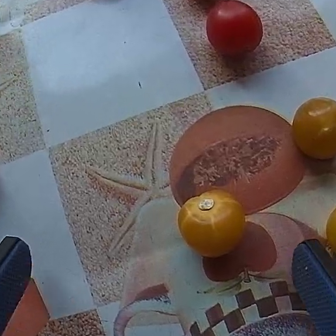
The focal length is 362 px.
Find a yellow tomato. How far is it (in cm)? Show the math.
Position in the image: (212, 223)
Opposite edges: (183, 238), (243, 209)
Span in pixels = sqrt((243 - 183)^2 + (238 - 209)^2) = 67 px
Actual span ≈ 2.1 cm
Depth = focal length * actual span / span in pixels = 362 * 2.1 / 67 = 11.3 cm
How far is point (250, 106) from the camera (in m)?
0.14
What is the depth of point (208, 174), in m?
0.13
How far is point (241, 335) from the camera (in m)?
0.11
